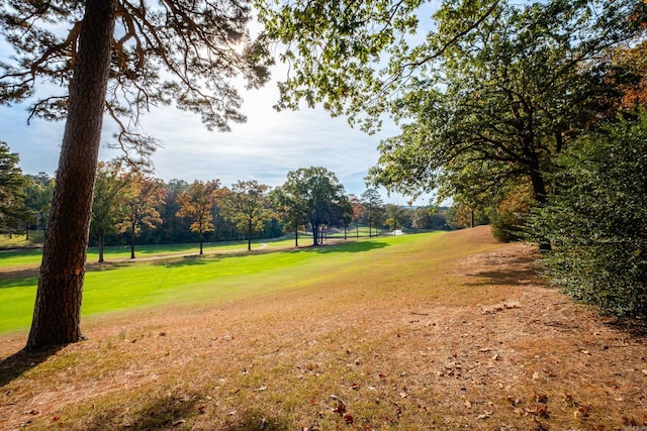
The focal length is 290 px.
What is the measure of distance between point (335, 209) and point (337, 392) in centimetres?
5662

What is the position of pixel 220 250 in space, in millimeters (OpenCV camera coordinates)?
(-18513, 6384, 52188)

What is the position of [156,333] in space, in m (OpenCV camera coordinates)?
(-4.33, 3.06, 7.49)

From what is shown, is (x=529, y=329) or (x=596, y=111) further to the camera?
(x=596, y=111)

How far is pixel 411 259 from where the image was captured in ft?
75.6

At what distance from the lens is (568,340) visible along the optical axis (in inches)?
194

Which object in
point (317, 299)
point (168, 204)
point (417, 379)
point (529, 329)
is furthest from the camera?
point (168, 204)

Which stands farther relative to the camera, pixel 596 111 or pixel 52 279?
pixel 596 111

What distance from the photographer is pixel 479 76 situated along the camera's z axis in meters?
12.6

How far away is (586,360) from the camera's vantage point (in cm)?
421

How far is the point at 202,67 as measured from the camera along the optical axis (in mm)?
9594

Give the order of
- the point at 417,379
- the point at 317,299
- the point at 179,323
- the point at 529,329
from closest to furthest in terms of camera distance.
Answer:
the point at 417,379 < the point at 529,329 < the point at 179,323 < the point at 317,299

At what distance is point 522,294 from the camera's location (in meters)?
8.45

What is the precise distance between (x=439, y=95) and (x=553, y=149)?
26.6ft

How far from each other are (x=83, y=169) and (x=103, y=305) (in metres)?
9.84

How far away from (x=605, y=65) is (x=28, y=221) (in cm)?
4453

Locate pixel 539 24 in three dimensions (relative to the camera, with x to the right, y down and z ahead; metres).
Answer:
(7.68, -6.80, 10.30)

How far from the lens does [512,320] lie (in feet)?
20.6

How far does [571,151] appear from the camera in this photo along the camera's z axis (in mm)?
5902

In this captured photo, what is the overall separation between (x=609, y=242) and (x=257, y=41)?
8.29 metres

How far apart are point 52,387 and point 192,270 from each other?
78.6ft

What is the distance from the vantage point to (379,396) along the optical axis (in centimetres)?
375

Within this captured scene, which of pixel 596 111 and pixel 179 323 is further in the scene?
pixel 596 111
